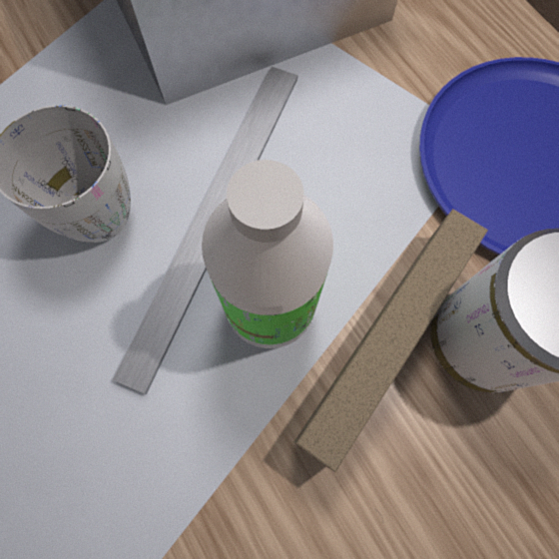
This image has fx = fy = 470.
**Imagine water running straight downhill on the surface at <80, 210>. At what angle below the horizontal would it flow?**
89°

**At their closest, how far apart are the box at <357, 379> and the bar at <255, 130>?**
10 centimetres

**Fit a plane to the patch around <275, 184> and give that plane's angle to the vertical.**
90°

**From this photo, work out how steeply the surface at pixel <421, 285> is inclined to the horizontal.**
0°

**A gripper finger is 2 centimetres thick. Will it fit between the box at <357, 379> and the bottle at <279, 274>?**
yes

